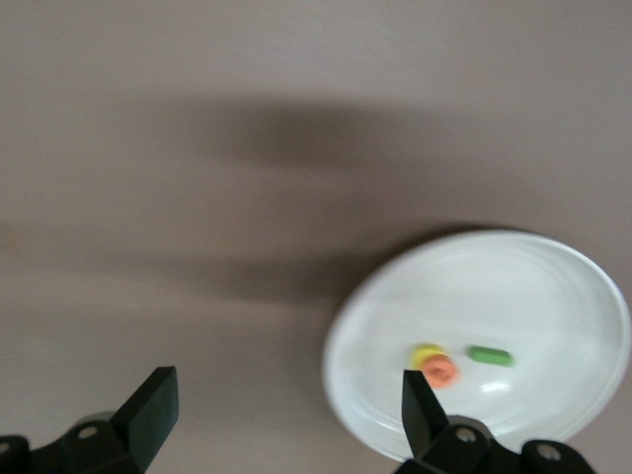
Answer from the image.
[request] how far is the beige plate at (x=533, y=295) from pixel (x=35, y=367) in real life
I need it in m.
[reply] 0.372 m.
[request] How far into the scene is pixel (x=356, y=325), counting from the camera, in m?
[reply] 0.259 m.
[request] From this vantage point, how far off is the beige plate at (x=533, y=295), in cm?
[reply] 25.4 cm.
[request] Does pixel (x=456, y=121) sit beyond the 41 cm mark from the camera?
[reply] No.
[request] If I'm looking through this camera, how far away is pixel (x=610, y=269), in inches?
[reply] 9.9 in.
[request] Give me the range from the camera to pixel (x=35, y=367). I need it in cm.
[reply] 29.5 cm.
